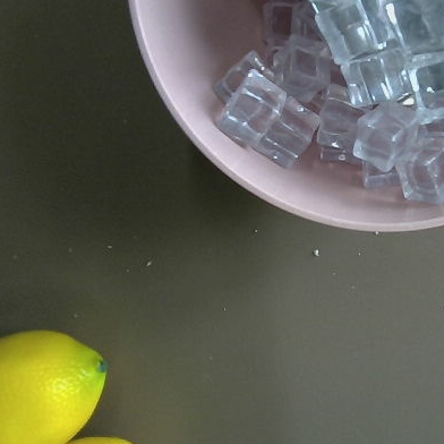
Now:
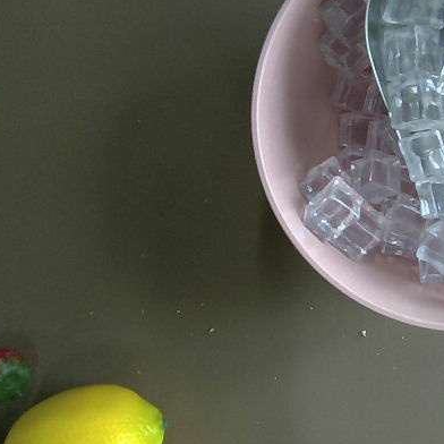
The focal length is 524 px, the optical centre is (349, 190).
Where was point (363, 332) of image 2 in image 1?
[315, 251]
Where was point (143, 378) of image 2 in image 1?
[81, 322]
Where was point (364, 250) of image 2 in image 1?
[295, 155]
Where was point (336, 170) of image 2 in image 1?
[255, 64]
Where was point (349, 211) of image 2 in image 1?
[271, 109]
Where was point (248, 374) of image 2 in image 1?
[195, 307]
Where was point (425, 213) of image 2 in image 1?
[356, 101]
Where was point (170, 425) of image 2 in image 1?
[115, 369]
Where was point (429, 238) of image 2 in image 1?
[367, 133]
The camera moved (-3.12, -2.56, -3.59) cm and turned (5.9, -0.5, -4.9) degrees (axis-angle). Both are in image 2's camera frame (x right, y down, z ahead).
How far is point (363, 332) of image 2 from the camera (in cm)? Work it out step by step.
Same point in image 1: (315, 251)
Lens distortion: small
With the camera's turn undone = (315, 251) rotated by (-5.9, 0.5, 4.9) degrees = (312, 303)
Disparity in x = 312 - 363 = -51 px
Pixels from centre = 312 - 349 = -37 px
Depth = (focal length * move right - pixels from centre * move ahead) / disparity = (524 * (-3.12) - (-37) * (-3.59)) / (-51) = (-1634.88 - 132.83) / (-51) = -1767.71 / (-51) = 34.7 cm
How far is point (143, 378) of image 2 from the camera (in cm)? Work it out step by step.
Same point in image 1: (81, 322)
Lens distortion: small
With the camera's turn undone = (81, 322) rotated by (-5.9, 0.5, 4.9) degrees = (66, 356)
Disparity in x = 66 - 143 = -77 px
Pixels from centre = 66 - 349 = -283 px
Depth = (focal length * move right - pixels from centre * move ahead) / disparity = (524 * (-3.12) - (-283) * (-3.59)) / (-77) = (-1634.88 - 1015.97) / (-77) = -2650.85 / (-77) = 34.4 cm
